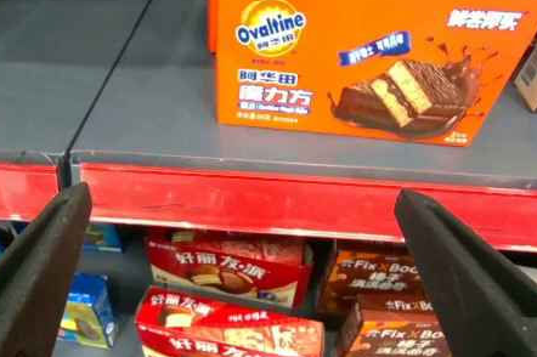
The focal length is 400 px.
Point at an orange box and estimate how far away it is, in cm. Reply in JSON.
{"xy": [378, 64], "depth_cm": 23.0}
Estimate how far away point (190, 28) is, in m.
0.397
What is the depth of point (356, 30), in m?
0.218
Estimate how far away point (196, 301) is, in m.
0.516
